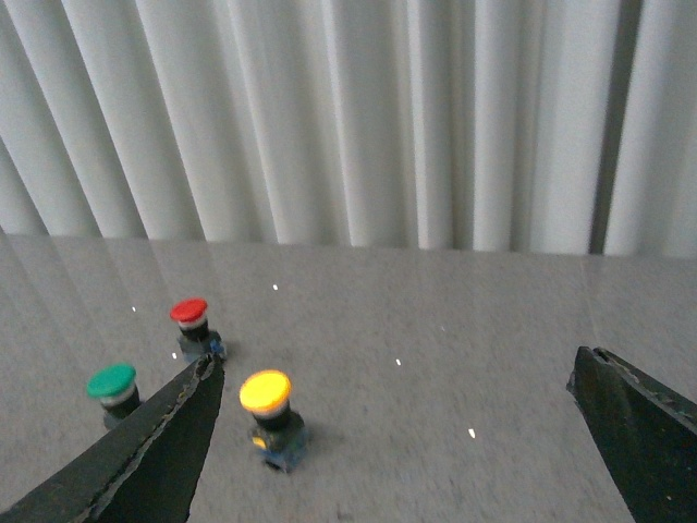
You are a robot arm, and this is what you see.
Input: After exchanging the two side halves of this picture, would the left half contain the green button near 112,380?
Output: no
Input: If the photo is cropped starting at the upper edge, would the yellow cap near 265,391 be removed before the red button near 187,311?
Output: no
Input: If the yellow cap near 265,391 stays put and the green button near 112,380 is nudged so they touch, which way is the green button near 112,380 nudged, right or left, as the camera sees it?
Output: right
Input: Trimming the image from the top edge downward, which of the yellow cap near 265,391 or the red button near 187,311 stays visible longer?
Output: the yellow cap
